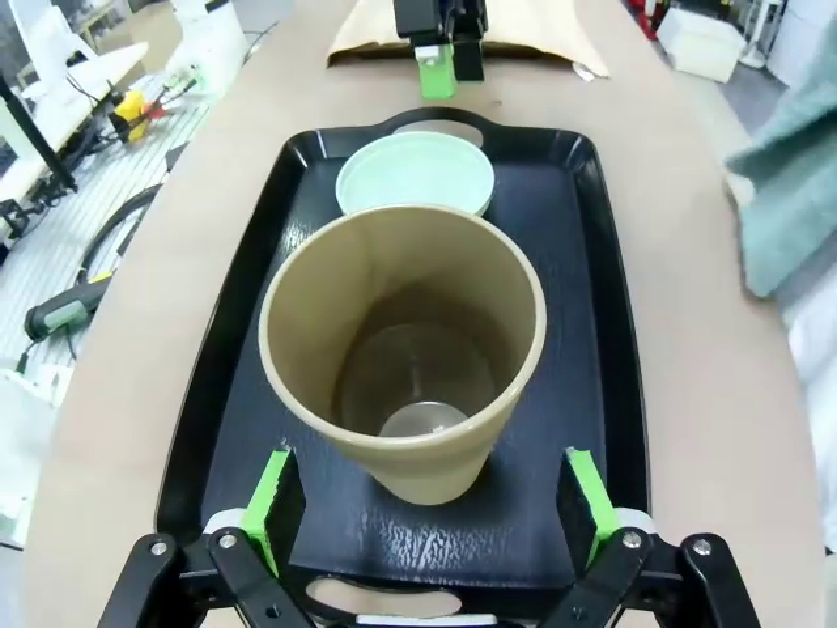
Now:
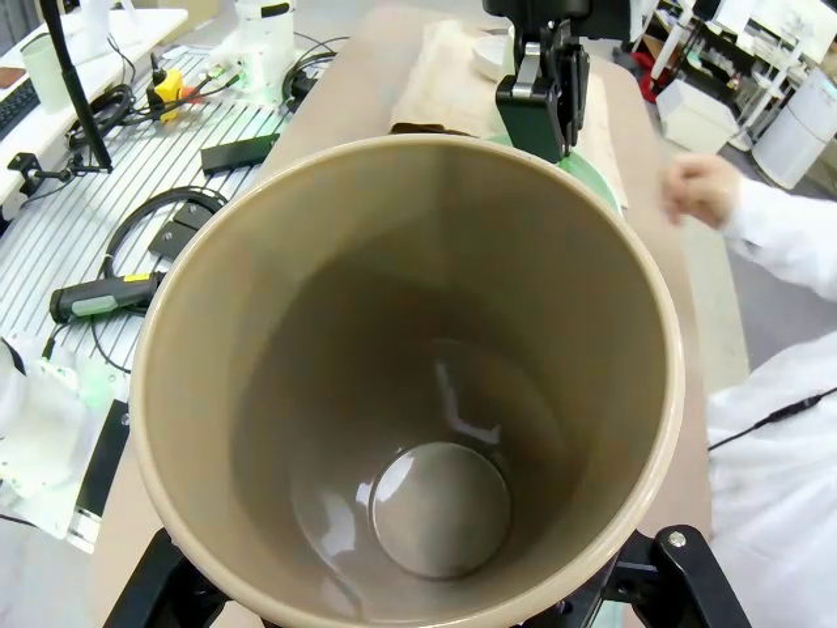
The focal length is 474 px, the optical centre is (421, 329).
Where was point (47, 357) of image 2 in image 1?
[21, 372]
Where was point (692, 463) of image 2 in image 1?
[766, 339]
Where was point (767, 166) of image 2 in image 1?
[785, 77]
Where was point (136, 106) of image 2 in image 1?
[104, 133]
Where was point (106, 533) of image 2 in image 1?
[36, 522]
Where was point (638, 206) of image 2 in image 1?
[625, 74]
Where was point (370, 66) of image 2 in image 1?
[310, 24]
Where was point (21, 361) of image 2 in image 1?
out of view
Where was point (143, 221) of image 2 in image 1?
[114, 230]
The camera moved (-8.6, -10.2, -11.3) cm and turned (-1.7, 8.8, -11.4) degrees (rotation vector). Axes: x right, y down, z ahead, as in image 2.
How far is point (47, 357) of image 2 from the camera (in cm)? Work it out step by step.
In image 1: (21, 372)
Lens distortion: too large to triangulate
Depth by eye ≈ 47.9 cm
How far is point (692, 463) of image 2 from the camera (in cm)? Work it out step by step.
In image 1: (766, 339)
Lens distortion: too large to triangulate
Depth by eye ≈ 45.3 cm
